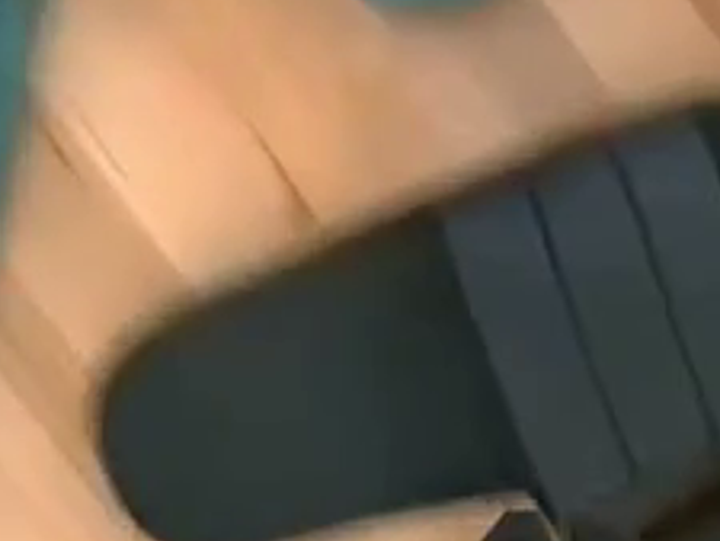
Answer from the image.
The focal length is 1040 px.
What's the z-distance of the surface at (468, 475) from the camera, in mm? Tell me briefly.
Estimated at 279 mm.
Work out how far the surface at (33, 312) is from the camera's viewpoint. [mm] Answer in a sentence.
It's roughly 340 mm from the lens.
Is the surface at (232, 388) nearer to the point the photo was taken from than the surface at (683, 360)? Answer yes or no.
No.
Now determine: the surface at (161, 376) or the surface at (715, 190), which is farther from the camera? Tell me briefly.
Probably the surface at (161, 376).
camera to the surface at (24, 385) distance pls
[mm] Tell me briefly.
Looks like 344 mm.
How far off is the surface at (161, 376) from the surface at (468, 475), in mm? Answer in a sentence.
I'd say 96 mm.
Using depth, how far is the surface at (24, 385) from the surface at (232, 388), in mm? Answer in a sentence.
I get 80 mm.
